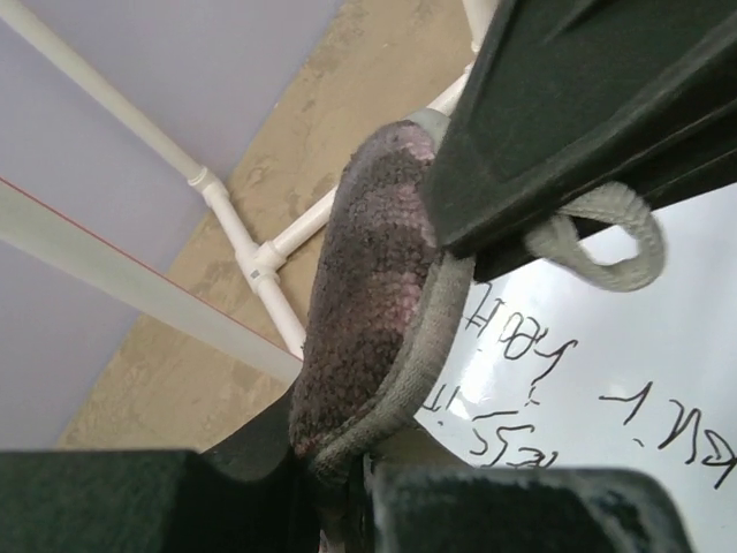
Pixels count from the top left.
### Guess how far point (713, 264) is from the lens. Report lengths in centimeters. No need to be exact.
The depth is 38 cm.

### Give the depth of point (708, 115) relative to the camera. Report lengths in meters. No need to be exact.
The camera is 0.07 m from point (708, 115).

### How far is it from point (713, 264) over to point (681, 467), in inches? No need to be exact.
Close to 6 in.

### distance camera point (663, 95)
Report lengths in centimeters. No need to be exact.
The depth is 6 cm.

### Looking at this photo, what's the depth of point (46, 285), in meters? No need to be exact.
It's 0.60 m away.

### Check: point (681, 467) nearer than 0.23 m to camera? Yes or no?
No

